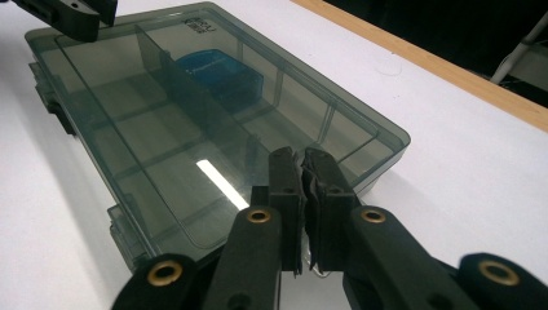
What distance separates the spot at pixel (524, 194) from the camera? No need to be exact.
approximately 8 inches

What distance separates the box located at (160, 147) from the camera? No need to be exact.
approximately 7 inches

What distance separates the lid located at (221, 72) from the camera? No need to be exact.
approximately 8 inches

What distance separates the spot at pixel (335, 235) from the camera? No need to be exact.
approximately 3 inches

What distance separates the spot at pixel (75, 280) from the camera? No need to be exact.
approximately 5 inches

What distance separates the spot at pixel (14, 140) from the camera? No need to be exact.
approximately 7 inches

